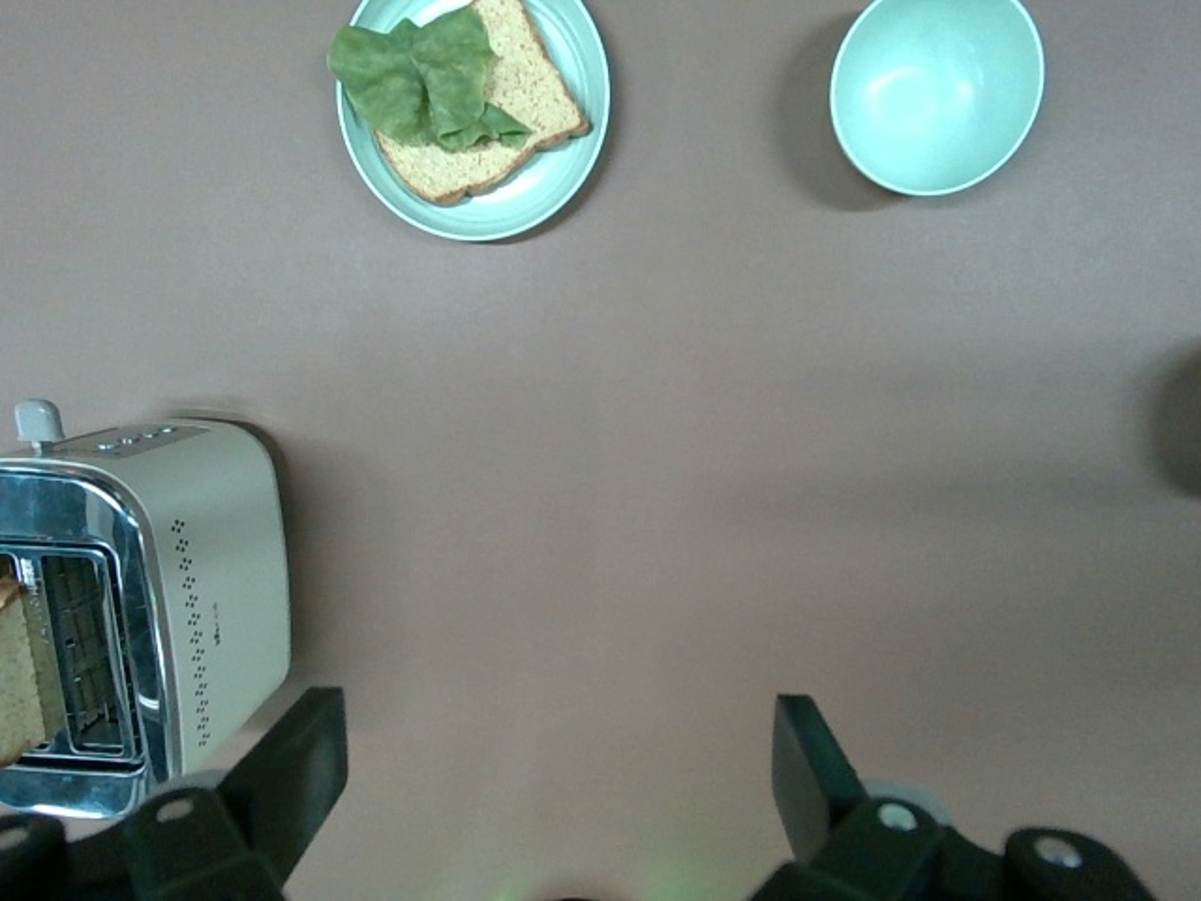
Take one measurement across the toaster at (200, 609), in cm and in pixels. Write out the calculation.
Physical size ≈ 17.2 cm
Opposite edges: (40, 609), (288, 609)
Size in pixels = 288 − 40 = 248 px
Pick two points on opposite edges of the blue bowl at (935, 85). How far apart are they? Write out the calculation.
Physical size ≈ 13.2 cm
Opposite edges: (832, 97), (1040, 97)
Size in pixels = 1040 − 832 = 208 px
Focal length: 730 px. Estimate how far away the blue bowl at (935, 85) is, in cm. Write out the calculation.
Distance from the camera = focal length × physical size ÷ size in pixels = 730 × 13.2 ÷ 208 = 46.3 cm
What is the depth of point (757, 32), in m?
0.52
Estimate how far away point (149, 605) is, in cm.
45.4
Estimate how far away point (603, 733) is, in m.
0.65
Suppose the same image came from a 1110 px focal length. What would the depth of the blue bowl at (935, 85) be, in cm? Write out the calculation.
Distance from the camera = focal length × physical size ÷ size in pixels = 1110 × 13.2 ÷ 208 = 70.4 cm
